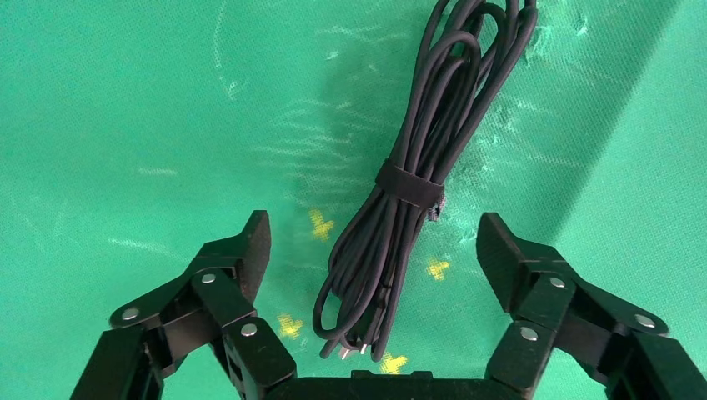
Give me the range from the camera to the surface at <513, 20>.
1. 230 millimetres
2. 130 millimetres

2

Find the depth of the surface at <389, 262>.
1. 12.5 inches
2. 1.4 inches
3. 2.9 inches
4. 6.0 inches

4

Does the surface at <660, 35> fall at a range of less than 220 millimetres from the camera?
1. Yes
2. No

1

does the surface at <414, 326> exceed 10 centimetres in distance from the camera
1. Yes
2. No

1

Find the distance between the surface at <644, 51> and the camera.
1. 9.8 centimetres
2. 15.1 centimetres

2

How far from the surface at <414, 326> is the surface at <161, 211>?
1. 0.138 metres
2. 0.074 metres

1

